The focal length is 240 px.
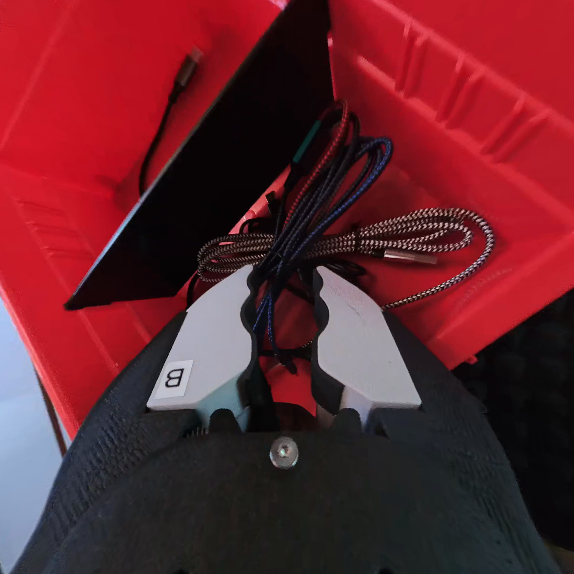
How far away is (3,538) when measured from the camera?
1.013ft

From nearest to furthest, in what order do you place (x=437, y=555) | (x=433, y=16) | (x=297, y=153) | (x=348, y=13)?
1. (x=437, y=555)
2. (x=433, y=16)
3. (x=348, y=13)
4. (x=297, y=153)

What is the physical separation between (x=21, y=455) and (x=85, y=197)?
1.095ft

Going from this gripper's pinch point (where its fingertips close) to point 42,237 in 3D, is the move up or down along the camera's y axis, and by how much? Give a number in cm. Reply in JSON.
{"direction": "up", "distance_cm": 2.7}

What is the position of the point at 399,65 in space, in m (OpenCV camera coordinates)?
(0.045, -0.089, 0.097)

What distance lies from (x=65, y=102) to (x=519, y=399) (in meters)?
0.335

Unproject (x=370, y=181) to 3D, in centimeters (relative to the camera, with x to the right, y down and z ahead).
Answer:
(4.0, -5.0, 11.4)

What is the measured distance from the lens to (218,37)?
0.648ft

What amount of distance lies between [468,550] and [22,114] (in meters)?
0.292

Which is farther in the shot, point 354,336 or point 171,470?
point 354,336

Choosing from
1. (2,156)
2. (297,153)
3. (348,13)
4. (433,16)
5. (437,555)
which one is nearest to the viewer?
(437,555)

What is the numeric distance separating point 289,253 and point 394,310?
0.076m

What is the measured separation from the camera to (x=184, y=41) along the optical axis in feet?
0.612

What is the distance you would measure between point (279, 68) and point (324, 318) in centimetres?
11.4

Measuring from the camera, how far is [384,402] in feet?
0.208

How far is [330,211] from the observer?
125 millimetres

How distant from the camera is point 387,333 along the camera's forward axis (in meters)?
0.088

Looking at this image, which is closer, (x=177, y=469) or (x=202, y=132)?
(x=177, y=469)

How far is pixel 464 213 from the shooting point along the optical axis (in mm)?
126

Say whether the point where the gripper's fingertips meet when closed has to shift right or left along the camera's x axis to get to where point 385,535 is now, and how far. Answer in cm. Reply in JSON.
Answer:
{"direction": "right", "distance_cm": 1.7}

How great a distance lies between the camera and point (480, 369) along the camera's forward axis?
12.3 cm

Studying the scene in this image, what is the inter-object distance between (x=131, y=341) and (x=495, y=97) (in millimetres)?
202

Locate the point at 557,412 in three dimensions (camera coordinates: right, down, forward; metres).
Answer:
(0.127, 0.059, 0.113)

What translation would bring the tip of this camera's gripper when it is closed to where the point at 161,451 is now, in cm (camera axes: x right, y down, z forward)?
(-2.5, 3.9, -10.6)

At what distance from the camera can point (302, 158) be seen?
0.137 m

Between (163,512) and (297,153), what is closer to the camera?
(163,512)

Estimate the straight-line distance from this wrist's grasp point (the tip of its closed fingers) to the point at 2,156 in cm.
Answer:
22.1
